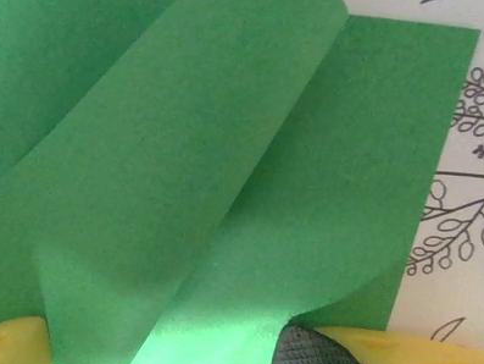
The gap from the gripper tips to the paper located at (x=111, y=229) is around 1.2 inches.
